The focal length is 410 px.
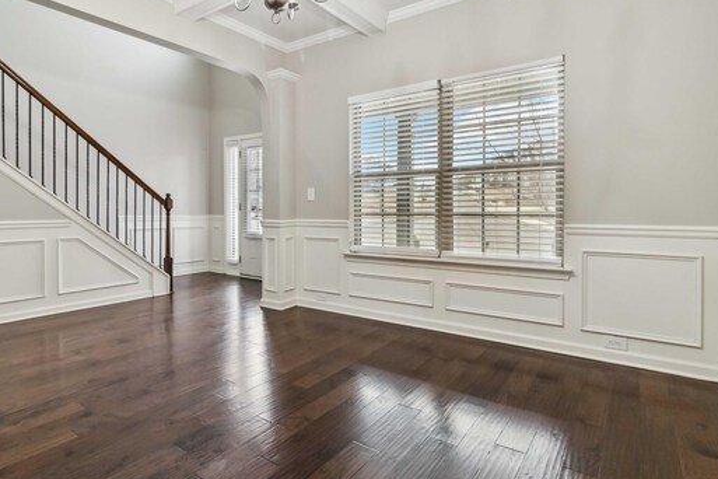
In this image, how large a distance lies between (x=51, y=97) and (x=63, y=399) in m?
4.44

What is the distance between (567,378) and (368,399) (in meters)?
1.34

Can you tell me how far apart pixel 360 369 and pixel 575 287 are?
1687mm

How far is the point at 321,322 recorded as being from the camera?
393cm

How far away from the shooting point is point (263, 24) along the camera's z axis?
3.82m

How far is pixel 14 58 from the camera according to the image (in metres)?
4.53

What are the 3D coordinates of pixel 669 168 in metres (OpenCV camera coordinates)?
(2.00, -0.46, 2.83)

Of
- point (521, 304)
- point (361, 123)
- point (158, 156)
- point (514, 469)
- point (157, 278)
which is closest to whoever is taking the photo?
point (514, 469)

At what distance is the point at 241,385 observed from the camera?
2505 millimetres

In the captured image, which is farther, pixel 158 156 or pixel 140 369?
pixel 158 156

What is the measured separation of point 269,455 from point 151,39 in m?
3.20

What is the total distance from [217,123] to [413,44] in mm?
4257

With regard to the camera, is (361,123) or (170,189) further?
(170,189)

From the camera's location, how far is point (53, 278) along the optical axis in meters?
3.99

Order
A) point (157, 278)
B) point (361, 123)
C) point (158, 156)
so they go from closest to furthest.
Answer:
1. point (361, 123)
2. point (157, 278)
3. point (158, 156)

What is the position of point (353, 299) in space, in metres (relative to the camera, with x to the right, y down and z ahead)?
(-0.07, 0.60, 4.22)

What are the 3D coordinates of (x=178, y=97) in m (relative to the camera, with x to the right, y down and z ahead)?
(-2.97, -2.33, 6.40)

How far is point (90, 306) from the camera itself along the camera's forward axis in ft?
14.0

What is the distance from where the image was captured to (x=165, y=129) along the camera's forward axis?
6255 millimetres

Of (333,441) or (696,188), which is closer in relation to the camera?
(333,441)

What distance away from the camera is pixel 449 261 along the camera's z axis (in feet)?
11.9

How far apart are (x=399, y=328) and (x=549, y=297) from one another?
4.14 feet

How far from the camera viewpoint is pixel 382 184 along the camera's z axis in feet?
12.9
